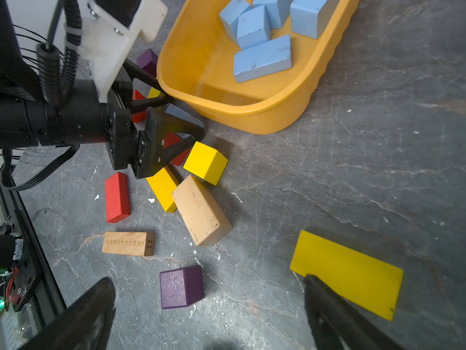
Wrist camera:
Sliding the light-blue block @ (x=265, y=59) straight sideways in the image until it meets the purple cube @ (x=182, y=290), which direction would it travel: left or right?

Left.

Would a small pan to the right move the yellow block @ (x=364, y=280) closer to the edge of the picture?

No.

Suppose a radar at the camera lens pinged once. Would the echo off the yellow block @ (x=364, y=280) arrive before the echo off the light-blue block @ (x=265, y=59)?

Yes.

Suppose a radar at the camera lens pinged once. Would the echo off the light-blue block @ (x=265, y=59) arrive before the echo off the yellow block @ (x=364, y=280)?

No.

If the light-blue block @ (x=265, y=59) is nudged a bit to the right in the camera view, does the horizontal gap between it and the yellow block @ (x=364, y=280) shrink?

Yes.

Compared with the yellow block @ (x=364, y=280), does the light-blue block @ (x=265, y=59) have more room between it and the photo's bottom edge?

Yes.

